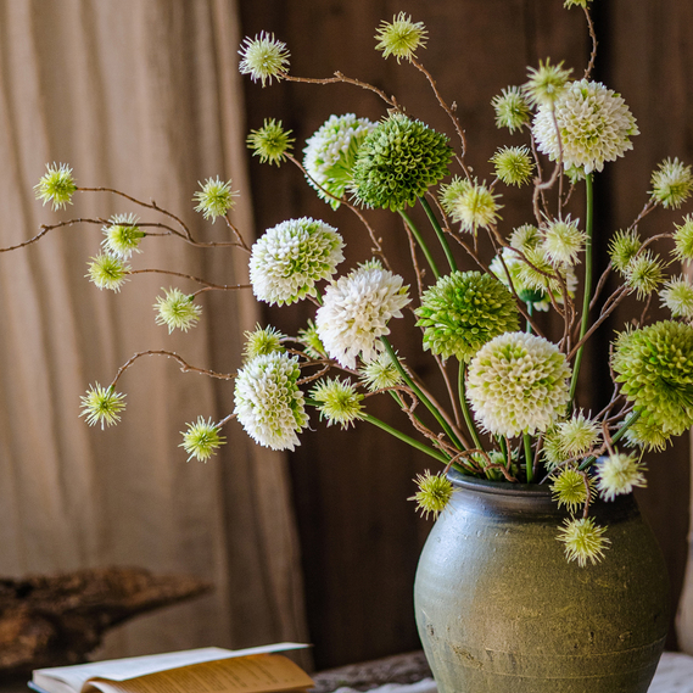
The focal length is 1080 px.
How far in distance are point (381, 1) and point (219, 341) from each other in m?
0.70

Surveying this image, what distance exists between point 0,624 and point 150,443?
528 millimetres

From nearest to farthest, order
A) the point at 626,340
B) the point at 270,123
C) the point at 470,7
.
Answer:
the point at 626,340
the point at 270,123
the point at 470,7

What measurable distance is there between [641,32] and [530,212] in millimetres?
417

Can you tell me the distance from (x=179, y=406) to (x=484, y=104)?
80cm

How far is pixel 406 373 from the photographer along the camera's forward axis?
0.90 m

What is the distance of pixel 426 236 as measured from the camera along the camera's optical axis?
2095mm

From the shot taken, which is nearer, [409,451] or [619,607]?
[619,607]

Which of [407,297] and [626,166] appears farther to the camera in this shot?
[626,166]

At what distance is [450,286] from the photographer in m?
0.82

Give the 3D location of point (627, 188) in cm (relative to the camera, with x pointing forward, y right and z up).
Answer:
(208, 55, 31)

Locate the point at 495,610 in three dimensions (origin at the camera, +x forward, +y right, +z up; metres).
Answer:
(0.88, 0.12, -0.22)

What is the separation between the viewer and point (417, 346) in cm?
206

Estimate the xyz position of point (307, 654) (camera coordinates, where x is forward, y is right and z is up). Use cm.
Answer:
(213, -8, -61)

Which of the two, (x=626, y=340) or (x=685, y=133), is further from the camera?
(x=685, y=133)

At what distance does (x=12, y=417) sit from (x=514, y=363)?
1237 millimetres

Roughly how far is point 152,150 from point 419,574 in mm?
1130

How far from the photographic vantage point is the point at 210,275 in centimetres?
196

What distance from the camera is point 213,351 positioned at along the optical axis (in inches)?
77.5

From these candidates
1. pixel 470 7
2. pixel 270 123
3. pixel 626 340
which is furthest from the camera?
pixel 470 7

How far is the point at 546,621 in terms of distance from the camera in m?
0.87

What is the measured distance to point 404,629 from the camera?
85.5 inches

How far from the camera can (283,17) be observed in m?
1.99
